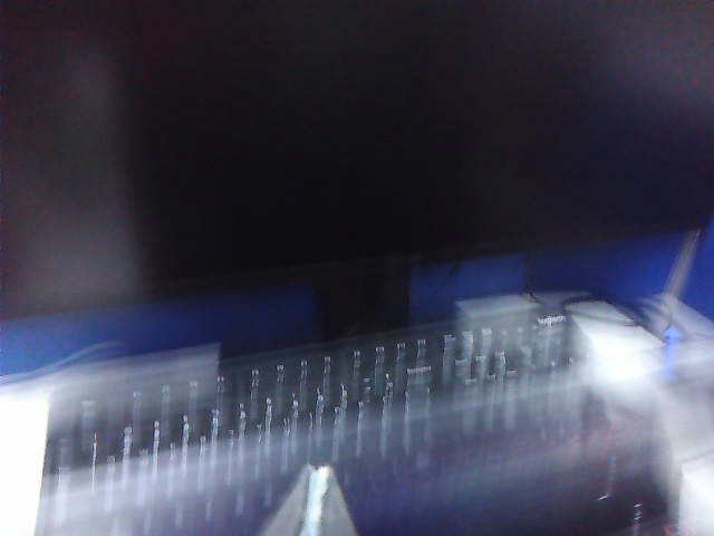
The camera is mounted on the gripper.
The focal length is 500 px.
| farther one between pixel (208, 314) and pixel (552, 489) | pixel (208, 314) |
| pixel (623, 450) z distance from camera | 0.416 m |
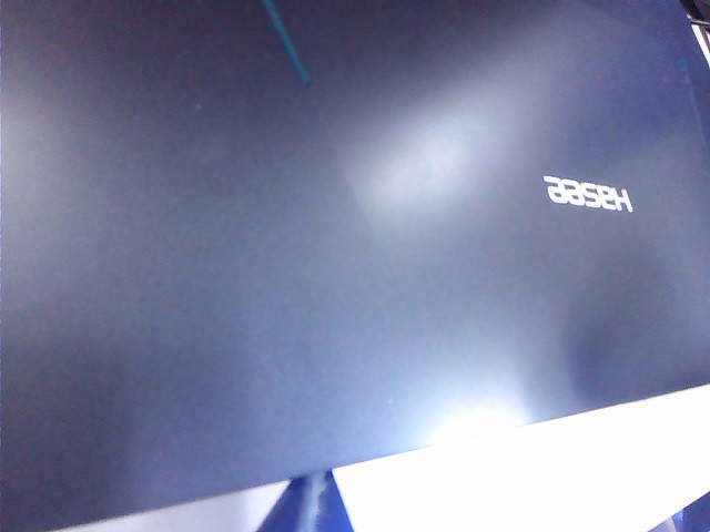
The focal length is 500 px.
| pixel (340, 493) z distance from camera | 0.085 m |
